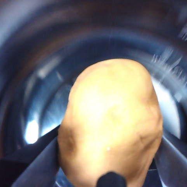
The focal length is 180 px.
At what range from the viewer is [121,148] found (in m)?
0.085

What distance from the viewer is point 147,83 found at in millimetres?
99

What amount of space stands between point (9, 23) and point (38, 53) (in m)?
0.033

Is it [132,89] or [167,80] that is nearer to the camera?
[132,89]

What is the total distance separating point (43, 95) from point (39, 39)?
54 mm

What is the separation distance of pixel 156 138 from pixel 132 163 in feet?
0.066

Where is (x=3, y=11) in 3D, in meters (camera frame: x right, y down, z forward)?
(-0.062, -0.057, 0.129)

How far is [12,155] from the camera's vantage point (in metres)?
0.089

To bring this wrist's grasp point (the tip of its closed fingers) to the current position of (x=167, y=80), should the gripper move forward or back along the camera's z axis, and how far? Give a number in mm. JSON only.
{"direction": "forward", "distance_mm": 25}

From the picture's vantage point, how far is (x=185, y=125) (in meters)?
0.153

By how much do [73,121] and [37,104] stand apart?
0.306 feet

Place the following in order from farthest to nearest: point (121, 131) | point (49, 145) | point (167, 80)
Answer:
point (167, 80)
point (49, 145)
point (121, 131)

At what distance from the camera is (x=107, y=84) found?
3.71 inches

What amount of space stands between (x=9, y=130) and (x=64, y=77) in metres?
0.070

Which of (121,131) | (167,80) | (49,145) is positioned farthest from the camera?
(167,80)

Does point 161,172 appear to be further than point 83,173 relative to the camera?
Yes

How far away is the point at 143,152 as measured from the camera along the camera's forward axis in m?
0.091

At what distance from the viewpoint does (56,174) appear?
118 mm

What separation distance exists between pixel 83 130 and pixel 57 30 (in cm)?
9.6

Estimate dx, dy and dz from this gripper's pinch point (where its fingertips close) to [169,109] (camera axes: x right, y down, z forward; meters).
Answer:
(0.059, -0.010, 0.024)

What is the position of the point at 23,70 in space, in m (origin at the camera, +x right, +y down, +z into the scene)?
(-0.062, -0.020, 0.164)

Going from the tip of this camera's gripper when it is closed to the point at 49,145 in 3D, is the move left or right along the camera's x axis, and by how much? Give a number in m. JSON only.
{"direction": "left", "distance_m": 0.037}

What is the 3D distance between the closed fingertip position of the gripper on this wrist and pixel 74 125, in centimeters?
4.4

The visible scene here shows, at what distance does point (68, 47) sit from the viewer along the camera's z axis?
16.5 centimetres

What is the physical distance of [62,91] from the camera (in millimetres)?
183

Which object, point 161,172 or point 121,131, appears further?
point 161,172

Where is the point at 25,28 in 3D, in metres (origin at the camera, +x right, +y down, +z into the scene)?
(-0.053, -0.050, 0.142)
